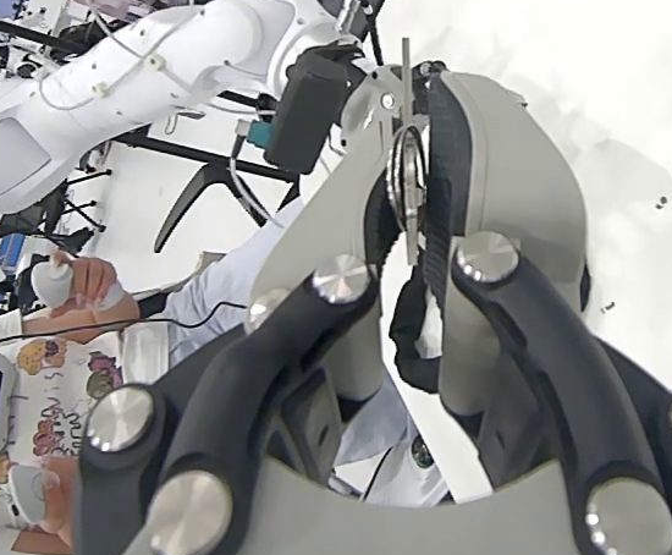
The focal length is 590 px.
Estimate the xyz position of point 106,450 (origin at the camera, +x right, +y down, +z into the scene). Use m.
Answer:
(-0.027, 0.020, 0.080)

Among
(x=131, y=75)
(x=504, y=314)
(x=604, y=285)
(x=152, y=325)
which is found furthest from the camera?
(x=152, y=325)

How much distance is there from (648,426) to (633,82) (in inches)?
15.59

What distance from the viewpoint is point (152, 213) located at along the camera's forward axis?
3745 mm

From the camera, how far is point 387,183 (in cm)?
10.7

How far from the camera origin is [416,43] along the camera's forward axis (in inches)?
24.82

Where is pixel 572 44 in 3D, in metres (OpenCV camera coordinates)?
(0.193, -0.189, 0.442)

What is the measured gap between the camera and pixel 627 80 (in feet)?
1.296

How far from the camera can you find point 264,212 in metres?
1.180

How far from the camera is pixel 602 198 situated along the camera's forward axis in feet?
1.349

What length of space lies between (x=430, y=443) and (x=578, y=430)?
499 millimetres

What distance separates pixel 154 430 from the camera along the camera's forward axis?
0.082 m

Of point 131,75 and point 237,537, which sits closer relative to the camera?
point 237,537

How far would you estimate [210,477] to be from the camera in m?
0.071

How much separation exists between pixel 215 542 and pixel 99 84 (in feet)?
1.673

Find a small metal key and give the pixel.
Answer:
[409,149]

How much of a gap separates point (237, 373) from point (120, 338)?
104.2 cm
